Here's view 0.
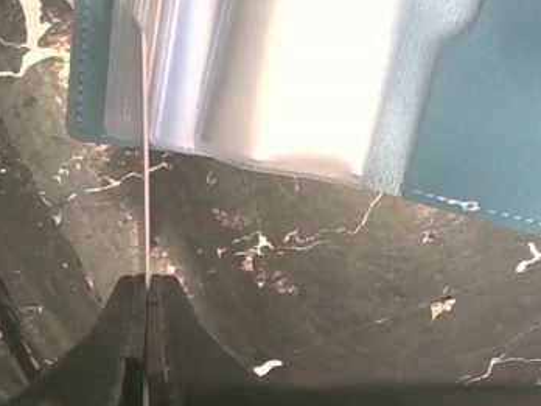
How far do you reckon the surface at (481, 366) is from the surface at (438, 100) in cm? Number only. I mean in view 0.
9.9

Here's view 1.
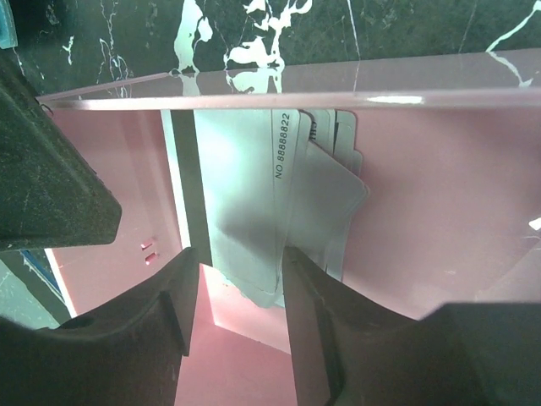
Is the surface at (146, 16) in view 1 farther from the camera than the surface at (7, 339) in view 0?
no

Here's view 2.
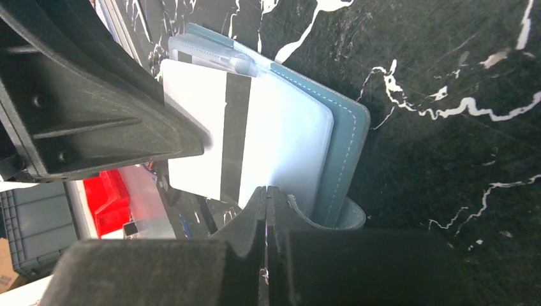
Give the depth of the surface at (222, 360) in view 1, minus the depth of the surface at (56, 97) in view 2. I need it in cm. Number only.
5.1

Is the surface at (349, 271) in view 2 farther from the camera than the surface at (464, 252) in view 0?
no

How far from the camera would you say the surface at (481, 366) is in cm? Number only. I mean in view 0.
23.5

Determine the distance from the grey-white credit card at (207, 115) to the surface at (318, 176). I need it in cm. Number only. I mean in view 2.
7.1

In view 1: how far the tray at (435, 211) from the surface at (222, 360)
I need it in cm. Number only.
12.8

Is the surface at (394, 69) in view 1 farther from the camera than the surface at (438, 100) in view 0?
no

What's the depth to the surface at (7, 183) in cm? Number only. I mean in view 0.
19.8

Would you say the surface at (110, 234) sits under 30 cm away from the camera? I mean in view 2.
no

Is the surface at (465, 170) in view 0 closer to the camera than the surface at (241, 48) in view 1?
no

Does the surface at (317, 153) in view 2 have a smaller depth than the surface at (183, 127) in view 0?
yes

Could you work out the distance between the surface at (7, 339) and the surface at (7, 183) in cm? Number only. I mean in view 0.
5.6

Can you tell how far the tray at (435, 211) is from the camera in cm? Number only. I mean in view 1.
12.8

